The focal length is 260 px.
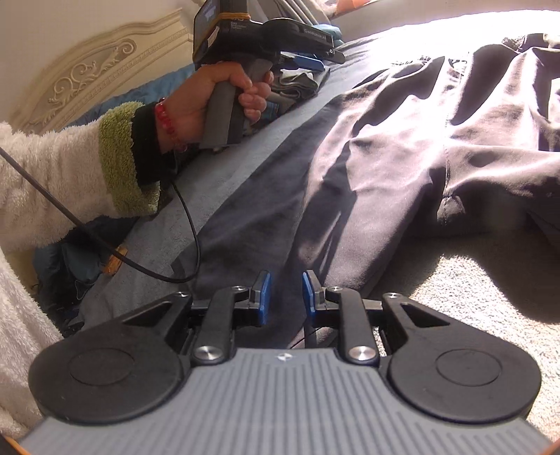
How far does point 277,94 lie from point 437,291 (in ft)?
1.81

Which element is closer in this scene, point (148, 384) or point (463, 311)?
point (148, 384)

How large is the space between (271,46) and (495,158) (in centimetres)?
19.1

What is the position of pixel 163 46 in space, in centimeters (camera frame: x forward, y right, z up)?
(104.1, -63.9, 91.0)

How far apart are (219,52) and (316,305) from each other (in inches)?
8.22

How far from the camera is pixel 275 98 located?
557mm

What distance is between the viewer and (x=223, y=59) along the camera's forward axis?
0.20 meters

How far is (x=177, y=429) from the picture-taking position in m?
0.03

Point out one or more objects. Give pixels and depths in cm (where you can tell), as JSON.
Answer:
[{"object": "carved headboard", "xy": [88, 74], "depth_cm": 84.6}, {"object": "black cable", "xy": [139, 267]}]

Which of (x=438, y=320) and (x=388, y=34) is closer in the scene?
(x=438, y=320)

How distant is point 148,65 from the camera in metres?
1.02

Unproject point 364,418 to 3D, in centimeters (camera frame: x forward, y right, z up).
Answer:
(3.8, 1.5, -3.8)

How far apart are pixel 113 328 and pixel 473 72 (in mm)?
327

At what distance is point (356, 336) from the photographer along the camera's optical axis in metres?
0.07

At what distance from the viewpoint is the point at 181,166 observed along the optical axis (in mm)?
719

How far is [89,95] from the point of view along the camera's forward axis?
87.7 centimetres

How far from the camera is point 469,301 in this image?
120mm

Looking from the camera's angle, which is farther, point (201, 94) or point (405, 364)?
point (201, 94)
